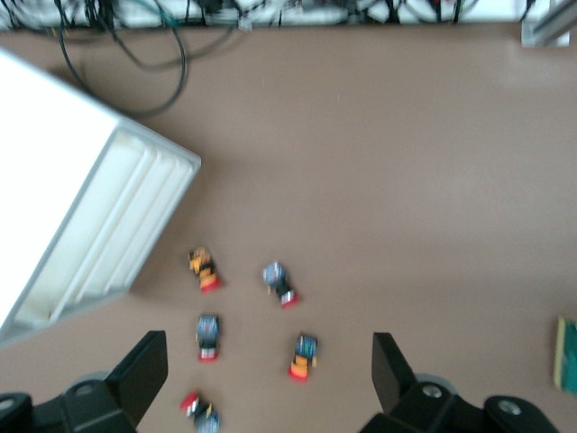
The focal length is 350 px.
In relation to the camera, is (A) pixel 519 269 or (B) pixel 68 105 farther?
(A) pixel 519 269

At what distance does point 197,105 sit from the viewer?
0.637 m

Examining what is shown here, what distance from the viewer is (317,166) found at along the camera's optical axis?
632mm

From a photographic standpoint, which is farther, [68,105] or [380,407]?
[380,407]

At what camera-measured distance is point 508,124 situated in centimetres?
62.0

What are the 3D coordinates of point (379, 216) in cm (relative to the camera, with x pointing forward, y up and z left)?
(63.0, 0.8, -15.8)

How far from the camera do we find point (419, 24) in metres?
0.623

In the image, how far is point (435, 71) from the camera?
0.623 metres

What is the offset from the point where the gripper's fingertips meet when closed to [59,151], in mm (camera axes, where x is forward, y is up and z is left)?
(200, 135, 234)

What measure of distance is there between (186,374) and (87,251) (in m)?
0.320

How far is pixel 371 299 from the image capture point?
24.84 inches

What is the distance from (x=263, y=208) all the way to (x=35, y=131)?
14.01 inches

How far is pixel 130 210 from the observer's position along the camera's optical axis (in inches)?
19.63

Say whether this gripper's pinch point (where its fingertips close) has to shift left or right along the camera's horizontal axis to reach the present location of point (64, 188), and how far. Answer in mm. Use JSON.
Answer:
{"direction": "left", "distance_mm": 228}

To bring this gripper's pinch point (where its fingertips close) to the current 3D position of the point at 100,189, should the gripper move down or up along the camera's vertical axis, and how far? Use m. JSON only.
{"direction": "up", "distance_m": 0.098}

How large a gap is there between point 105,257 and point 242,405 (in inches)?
14.36

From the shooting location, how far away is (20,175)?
36.7cm

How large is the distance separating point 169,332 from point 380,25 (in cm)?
67.8

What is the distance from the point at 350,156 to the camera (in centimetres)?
63.0

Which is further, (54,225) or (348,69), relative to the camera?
(348,69)

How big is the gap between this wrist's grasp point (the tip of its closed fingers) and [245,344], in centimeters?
50.7

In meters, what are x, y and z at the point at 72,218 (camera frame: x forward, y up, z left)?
(0.391, 0.002, 0.247)

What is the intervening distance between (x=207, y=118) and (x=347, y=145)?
0.259 metres

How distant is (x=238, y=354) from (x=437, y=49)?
0.659 meters

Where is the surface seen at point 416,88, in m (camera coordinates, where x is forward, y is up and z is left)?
(0.625, 0.236, -0.224)
